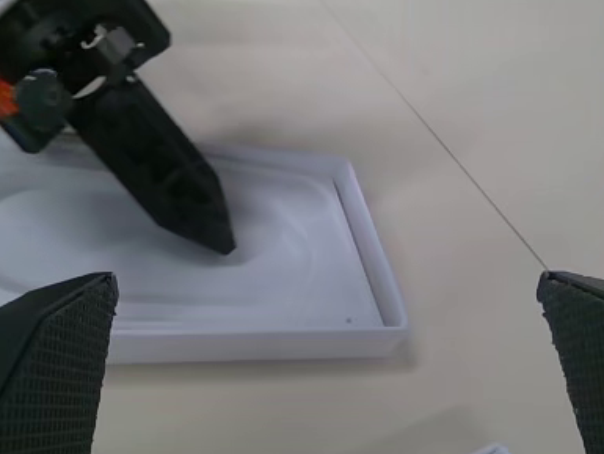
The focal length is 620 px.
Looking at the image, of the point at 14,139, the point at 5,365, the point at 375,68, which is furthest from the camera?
the point at 375,68

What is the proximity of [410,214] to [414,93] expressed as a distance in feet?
0.360

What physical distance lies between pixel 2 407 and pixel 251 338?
154mm

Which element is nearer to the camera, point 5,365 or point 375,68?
point 5,365

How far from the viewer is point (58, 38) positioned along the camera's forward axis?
18.4cm

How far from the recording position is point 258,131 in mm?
306

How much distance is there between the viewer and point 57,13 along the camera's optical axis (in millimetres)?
182

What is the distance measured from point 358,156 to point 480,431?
147 millimetres

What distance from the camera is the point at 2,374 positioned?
0.211 feet

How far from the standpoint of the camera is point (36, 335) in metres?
0.071

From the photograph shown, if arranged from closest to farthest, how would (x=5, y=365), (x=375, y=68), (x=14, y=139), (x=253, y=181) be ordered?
1. (x=5, y=365)
2. (x=14, y=139)
3. (x=253, y=181)
4. (x=375, y=68)

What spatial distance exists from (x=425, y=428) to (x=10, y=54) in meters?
0.183

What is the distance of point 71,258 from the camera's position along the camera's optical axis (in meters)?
0.220

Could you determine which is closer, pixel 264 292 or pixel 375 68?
pixel 264 292

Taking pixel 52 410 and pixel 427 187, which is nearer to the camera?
pixel 52 410

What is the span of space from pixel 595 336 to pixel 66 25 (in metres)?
0.166

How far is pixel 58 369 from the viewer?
0.247ft

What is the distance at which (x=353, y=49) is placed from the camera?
1.284ft

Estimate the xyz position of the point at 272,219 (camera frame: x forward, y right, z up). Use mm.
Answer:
(263, -13, 3)

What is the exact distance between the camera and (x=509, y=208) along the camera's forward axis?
32.1 cm

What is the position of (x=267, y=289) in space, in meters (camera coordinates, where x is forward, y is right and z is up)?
(0.237, -0.013, -0.024)

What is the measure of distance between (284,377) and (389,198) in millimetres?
116

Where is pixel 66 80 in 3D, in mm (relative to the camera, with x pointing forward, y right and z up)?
(198, -76, 47)
